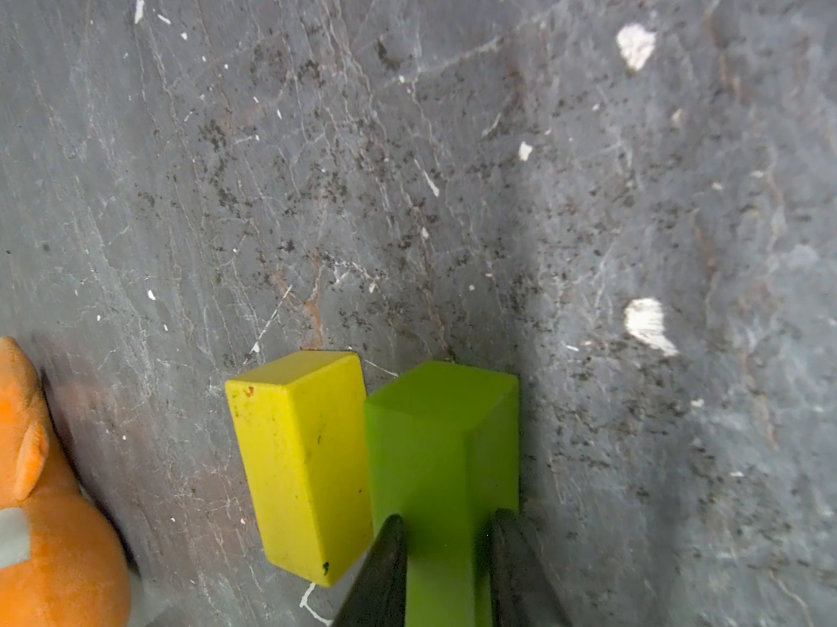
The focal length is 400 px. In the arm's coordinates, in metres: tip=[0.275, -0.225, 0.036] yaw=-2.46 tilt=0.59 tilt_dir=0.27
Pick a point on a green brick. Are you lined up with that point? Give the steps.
Green brick: at (444, 414)
Spot straight below the gripper: (448, 540)
Offset right in the image ≈ 0.001 m
Offset up in the image ≈ 0.031 m
Image right, in the arm's axes = (cos(yaw), sin(yaw)) = (cos(-2.46), sin(-2.46)) = (-0.777, -0.630)
Image up, in the arm's axes = (-sin(yaw), cos(yaw)) = (0.630, -0.777)
Move = offset right · image right + offset up · image up = 0.001 · (-0.777, -0.630) + 0.031 · (0.630, -0.777) = (0.019, -0.025) m
Goal = tip + move = (0.275, -0.225) + (0.019, -0.025) = (0.294, -0.250) m
Distance to move = √(0.019² + (-0.025)²) = 0.031 m
Lined up (within 0.02 m)? 0.031 ≥ 0.02, so no
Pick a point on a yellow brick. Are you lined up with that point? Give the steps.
Yellow brick: at (297, 400)
Spot straight below the gripper: (448, 540)
Offset right in the image ≈ -0.044 m
Offset up in the image ≈ 0.025 m
Image right, in the arm's axes = (cos(yaw), sin(yaw)) = (cos(-2.46), sin(-2.46)) = (-0.777, -0.630)
Image up, in the arm's axes = (-sin(yaw), cos(yaw)) = (0.630, -0.777)
Move = offset right · image right + offset up · image up = -0.044 · (-0.777, -0.630) + 0.025 · (0.630, -0.777) = (0.050, 0.008) m
Goal = tip + move = (0.275, -0.225) + (0.050, 0.008) = (0.325, -0.217) m
Distance to move = √(0.050² + 0.008²) = 0.051 m
Lined up (within 0.02 m)? 0.051 ≥ 0.02, so no
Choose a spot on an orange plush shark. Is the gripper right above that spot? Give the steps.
Orange plush shark: at (26, 606)
Spot straight below the gripper: (448, 540)
Offset right in the image ≈ -0.255 m
Offset up in the image ≈ -0.132 m
Image right, in the arm's axes = (cos(yaw), sin(yaw)) = (cos(-2.46), sin(-2.46)) = (-0.777, -0.630)
Image up, in the arm's axes = (-sin(yaw), cos(yaw)) = (0.630, -0.777)
Move = offset right · image right + offset up · image up = -0.255 · (-0.777, -0.630) + (-0.132) · (0.630, -0.777) = (0.115, 0.263) m
Goal = tip + move = (0.275, -0.225) + (0.115, 0.263) = (0.390, 0.038) m
Distance to move = √(0.115² + 0.263²) = 0.287 m
Lined up (within 0.02 m)? 0.287 ≥ 0.02, so no
